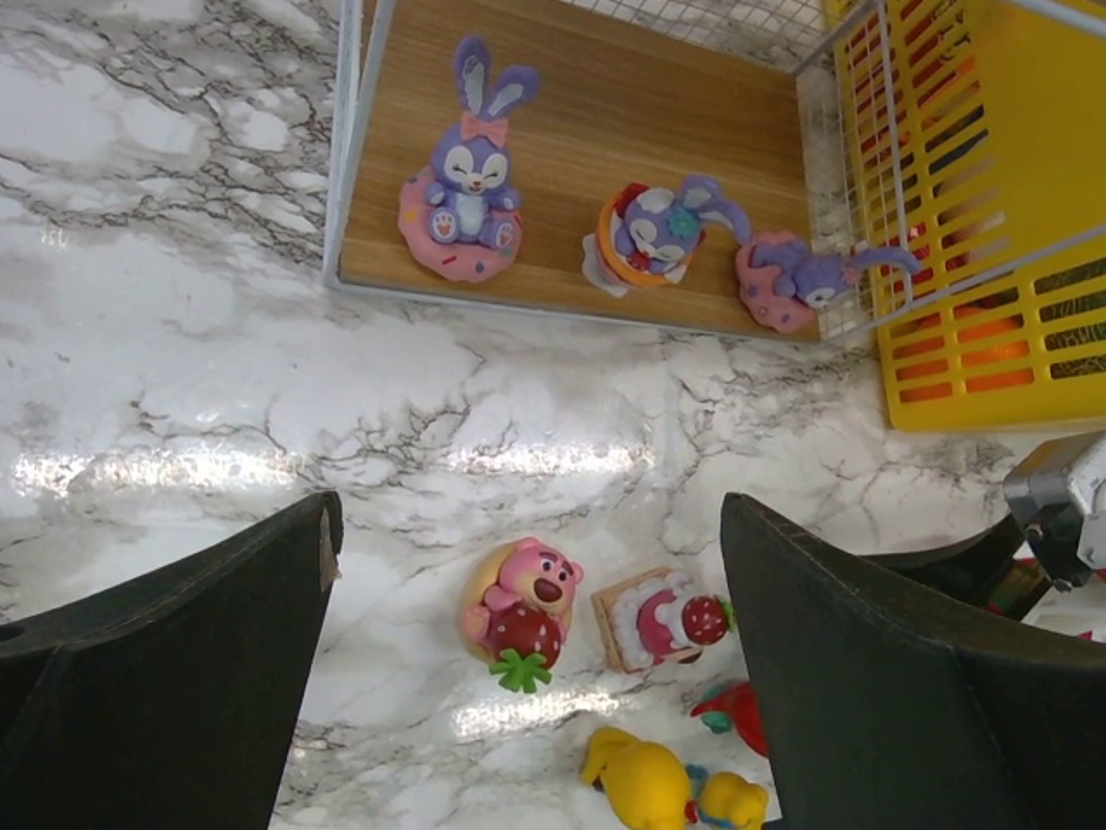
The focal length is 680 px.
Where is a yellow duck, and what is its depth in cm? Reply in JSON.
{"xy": [643, 778], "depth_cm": 29.6}
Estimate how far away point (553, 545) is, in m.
0.349
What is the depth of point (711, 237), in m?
0.407
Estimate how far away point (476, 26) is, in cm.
37.2
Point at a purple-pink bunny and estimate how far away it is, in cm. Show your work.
Pixel: (659, 234)
Endpoints: (665, 188), (689, 253)
Size in the image = sqrt((689 - 665)**2 + (253 - 188)**2) = 69 px
True size ~ 3.1 cm
Distance = focal length * true size / size in the image = 680 * 3.1 / 69 = 30.6 cm
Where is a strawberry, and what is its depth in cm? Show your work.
Pixel: (524, 635)
Endpoints: (510, 688), (532, 608)
Size in the image = sqrt((532 - 510)**2 + (688 - 608)**2) = 83 px
True size ~ 3.3 cm
Distance = focal length * true size / size in the image = 680 * 3.3 / 83 = 27.0 cm
